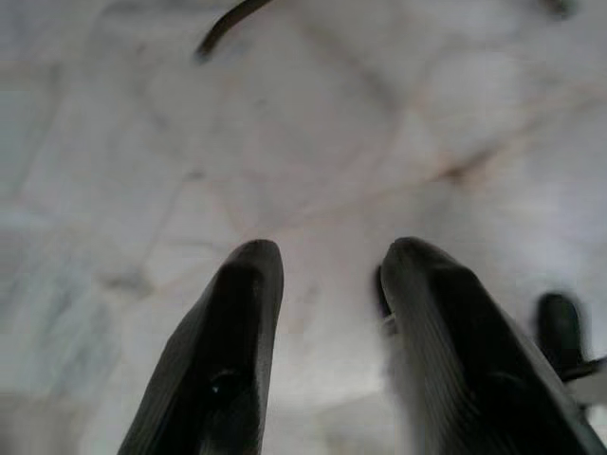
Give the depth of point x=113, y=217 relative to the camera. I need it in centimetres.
79.3
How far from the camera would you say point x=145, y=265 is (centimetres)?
77.3
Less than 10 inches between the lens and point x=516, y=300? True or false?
False
